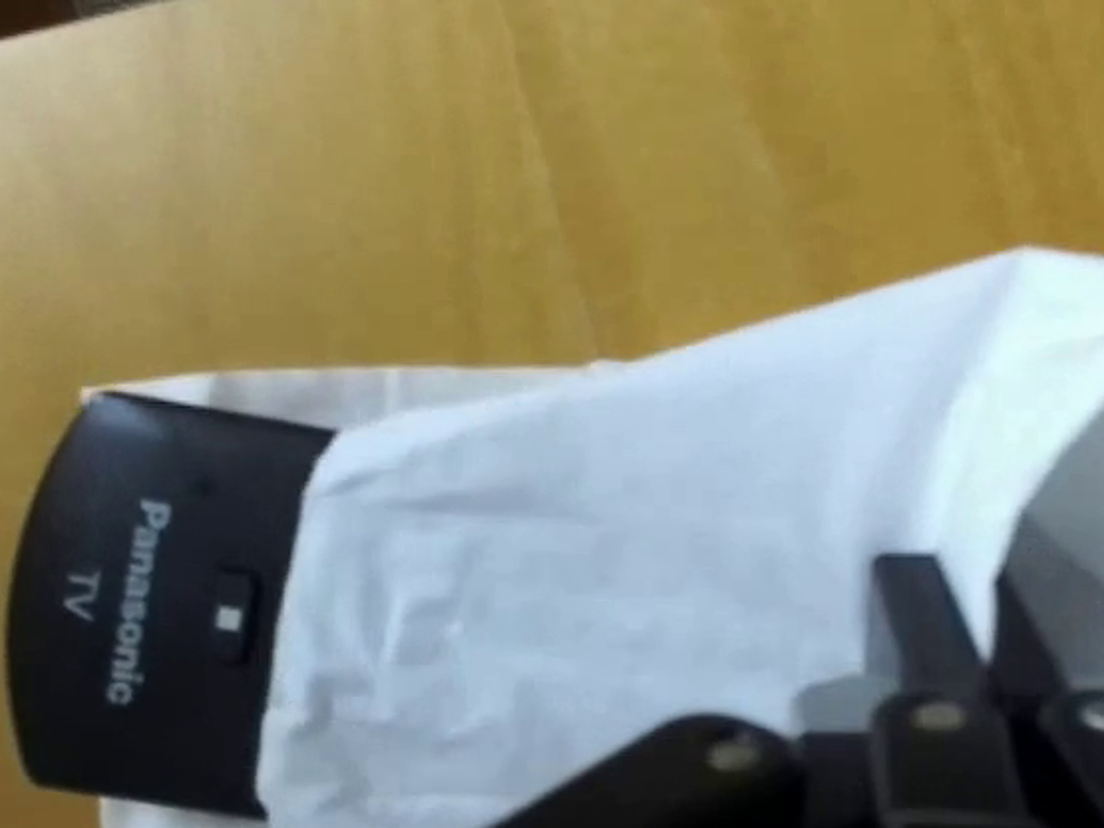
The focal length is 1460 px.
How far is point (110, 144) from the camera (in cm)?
20.0
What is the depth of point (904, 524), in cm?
16.7
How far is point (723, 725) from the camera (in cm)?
12.2
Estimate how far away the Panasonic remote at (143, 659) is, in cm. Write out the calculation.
Physical span ≈ 5.0 cm
Opposite edges: (118, 799), (189, 407)
Apparent span = √((189 - 118)² + (799 - 407)²) = 398 px
Depth = focal length × physical span / apparent span = 1460 × 5.0 / 398 = 18.3 cm
